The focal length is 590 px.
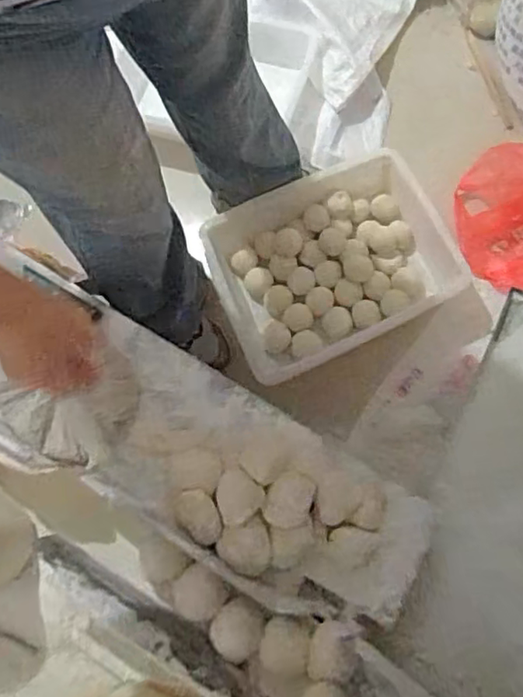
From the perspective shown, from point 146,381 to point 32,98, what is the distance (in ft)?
1.263

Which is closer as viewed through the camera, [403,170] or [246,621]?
[246,621]

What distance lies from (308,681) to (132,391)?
359 millimetres

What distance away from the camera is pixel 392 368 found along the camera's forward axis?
1117mm

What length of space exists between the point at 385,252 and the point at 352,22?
21.21 inches

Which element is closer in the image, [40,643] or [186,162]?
[40,643]

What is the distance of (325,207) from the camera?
1131 millimetres

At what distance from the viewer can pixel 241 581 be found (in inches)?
28.16

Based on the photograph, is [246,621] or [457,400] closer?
[246,621]

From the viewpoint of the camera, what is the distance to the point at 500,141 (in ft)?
3.871

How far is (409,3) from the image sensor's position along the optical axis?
1.223 meters

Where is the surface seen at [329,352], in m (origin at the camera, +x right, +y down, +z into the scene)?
(0.129, -0.002, 1.118)

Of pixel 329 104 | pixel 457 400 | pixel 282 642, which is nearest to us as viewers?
pixel 282 642

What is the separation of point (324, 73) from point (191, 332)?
60.7 centimetres

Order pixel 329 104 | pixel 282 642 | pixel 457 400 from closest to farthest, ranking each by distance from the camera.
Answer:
pixel 282 642
pixel 457 400
pixel 329 104

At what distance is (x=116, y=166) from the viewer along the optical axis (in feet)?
2.090

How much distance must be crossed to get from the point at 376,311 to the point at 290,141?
360mm

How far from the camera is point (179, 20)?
0.641 meters

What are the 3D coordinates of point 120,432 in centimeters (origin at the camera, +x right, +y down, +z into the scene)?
(-15.8, 8.5, 78.0)

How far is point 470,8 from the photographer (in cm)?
119.2

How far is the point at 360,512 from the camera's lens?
2.387 ft

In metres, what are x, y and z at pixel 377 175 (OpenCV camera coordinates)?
(0.227, -0.343, 1.112)

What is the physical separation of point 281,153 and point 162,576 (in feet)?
2.225
